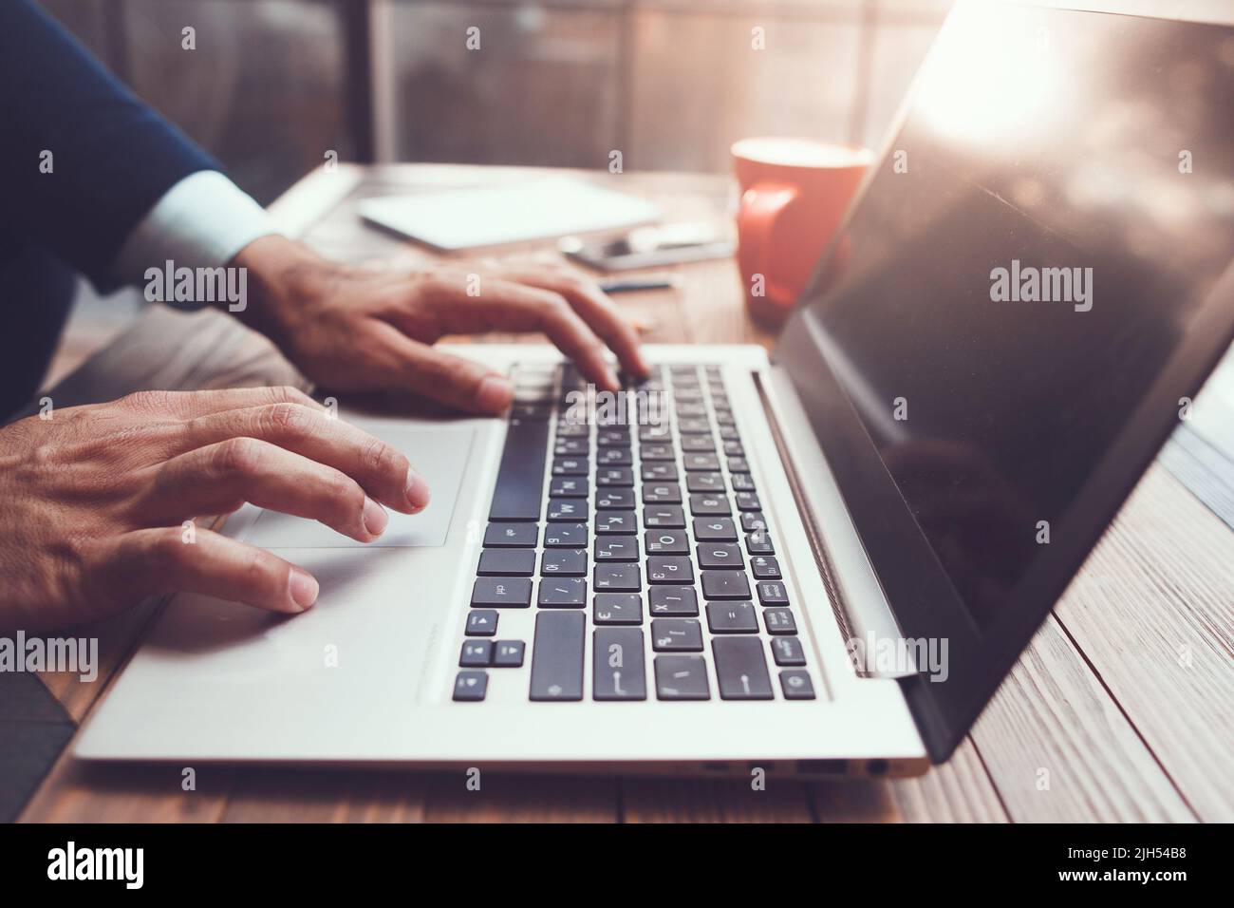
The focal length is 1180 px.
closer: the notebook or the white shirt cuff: the white shirt cuff
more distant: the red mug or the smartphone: the smartphone
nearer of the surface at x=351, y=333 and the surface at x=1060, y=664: the surface at x=1060, y=664
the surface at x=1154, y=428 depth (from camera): 352 millimeters
